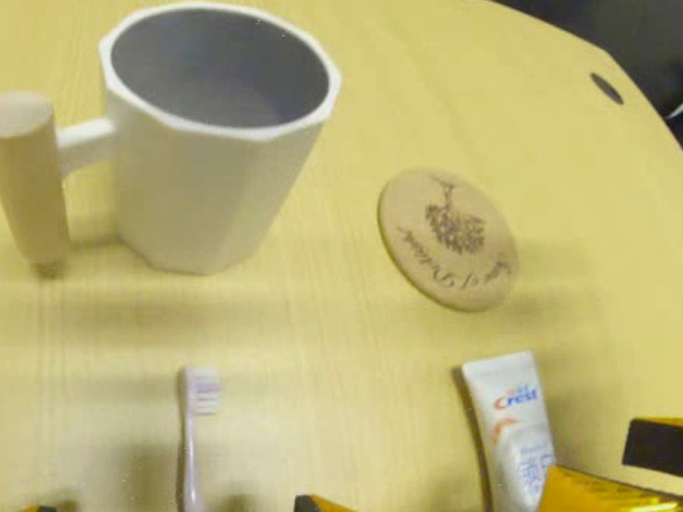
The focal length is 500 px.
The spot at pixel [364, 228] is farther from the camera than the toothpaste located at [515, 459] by 5.6 cm.
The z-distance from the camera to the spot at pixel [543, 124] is 43.6 cm.
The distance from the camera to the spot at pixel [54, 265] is 19.3 cm.
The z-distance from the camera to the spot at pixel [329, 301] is 23.9 cm.
